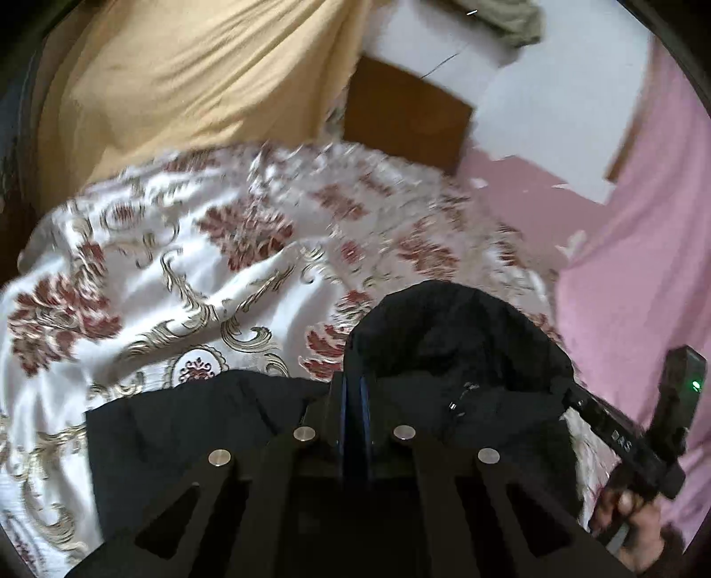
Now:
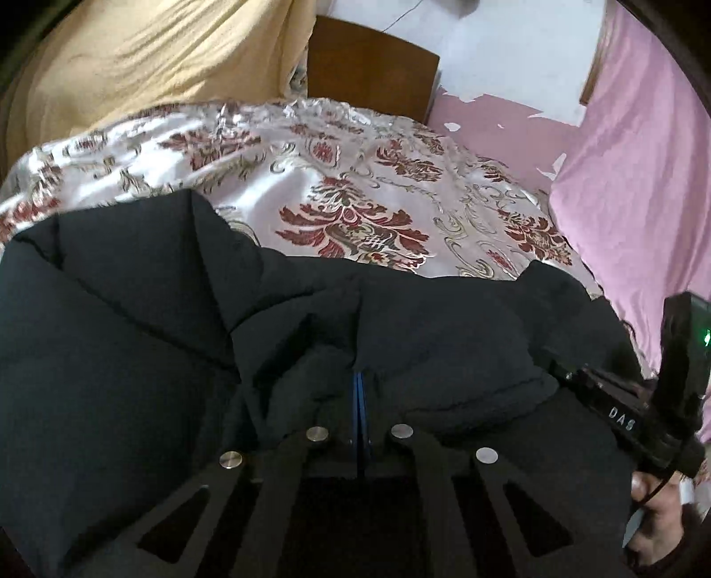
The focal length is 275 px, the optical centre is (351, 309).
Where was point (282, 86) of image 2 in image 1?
[318, 126]
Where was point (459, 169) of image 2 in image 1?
[476, 247]
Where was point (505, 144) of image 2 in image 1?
[527, 211]
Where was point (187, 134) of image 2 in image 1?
[223, 210]
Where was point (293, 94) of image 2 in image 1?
[328, 134]
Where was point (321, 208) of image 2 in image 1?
[342, 329]
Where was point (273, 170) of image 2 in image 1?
[304, 279]
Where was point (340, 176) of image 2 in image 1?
[362, 285]
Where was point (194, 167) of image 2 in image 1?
[232, 267]
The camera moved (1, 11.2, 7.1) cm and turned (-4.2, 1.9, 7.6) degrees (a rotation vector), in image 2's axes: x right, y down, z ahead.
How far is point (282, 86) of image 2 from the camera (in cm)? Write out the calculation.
In image 1: (318, 126)
Lens distortion: too large to triangulate
Depth ≈ 86.4 cm
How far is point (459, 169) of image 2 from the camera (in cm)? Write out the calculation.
In image 1: (476, 247)
Lens distortion: too large to triangulate
Depth ≈ 63.5 cm
